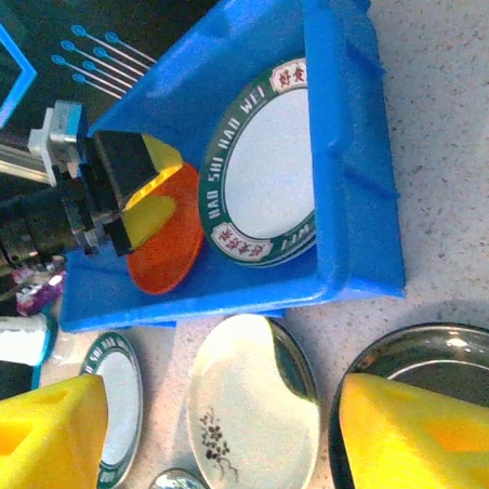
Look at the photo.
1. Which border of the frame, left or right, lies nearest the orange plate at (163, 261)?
left
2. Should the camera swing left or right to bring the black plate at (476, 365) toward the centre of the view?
right
